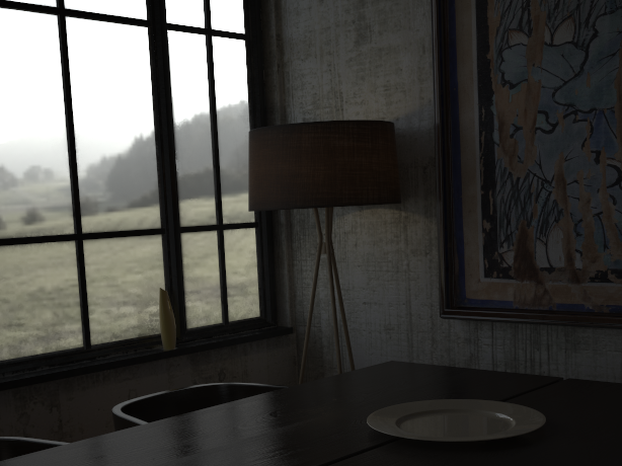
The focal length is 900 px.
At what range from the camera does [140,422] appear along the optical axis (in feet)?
9.69

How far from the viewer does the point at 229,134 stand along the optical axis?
16.4ft

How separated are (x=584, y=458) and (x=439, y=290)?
6.92ft

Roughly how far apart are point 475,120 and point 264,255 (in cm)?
149

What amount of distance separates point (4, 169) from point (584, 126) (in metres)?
2.52

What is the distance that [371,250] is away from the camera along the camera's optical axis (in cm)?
481

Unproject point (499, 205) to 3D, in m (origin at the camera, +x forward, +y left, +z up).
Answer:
(4.22, -0.87, 0.12)

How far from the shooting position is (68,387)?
4058mm

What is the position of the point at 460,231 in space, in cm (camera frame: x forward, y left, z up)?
(437, -72, 0)

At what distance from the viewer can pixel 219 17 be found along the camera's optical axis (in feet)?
16.3

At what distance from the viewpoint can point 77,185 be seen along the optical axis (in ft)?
13.9

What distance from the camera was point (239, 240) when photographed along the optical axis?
5.03m

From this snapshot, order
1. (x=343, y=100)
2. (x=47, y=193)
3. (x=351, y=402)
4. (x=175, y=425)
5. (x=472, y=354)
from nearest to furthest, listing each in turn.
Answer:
1. (x=175, y=425)
2. (x=351, y=402)
3. (x=47, y=193)
4. (x=472, y=354)
5. (x=343, y=100)

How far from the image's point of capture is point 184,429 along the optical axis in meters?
2.79

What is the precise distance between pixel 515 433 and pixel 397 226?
227 centimetres

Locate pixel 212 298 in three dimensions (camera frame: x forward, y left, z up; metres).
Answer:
(4.87, 0.54, -0.36)

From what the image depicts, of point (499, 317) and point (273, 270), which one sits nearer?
point (499, 317)

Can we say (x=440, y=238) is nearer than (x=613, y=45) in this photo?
No

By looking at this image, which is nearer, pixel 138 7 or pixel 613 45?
pixel 613 45

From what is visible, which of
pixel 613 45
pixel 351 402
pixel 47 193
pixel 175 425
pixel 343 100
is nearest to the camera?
pixel 175 425

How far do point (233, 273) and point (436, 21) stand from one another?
171cm

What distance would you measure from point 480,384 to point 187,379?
1.83 m

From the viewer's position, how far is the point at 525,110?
412 centimetres
